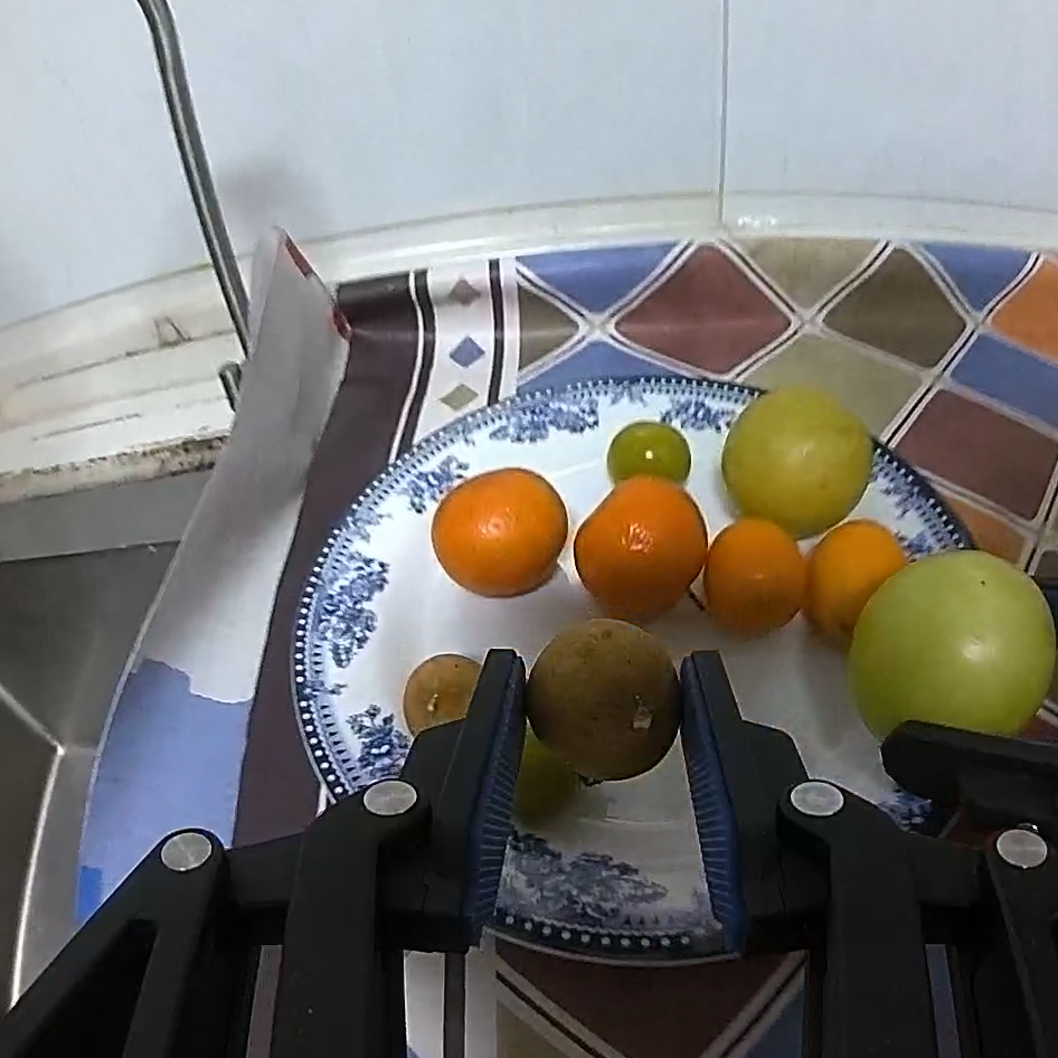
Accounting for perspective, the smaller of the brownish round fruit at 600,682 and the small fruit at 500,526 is the brownish round fruit.
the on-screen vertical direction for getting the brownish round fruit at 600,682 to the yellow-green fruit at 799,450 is up
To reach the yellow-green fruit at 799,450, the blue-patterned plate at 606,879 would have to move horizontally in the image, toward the right.
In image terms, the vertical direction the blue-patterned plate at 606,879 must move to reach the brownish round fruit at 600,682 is up.
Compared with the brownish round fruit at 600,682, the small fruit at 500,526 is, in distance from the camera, farther.
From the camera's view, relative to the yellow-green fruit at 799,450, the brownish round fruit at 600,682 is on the left.
